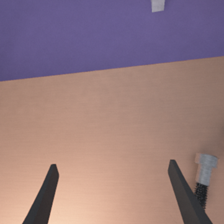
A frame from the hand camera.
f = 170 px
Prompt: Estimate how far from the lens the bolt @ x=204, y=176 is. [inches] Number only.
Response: 7.7

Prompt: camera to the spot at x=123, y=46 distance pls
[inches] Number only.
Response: 54.7

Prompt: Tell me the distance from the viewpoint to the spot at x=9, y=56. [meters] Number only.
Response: 1.620

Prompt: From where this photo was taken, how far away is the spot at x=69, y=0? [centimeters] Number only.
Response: 165.8

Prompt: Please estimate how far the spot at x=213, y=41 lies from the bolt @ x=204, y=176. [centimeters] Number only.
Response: 135.6

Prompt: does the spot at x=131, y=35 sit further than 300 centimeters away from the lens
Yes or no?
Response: no

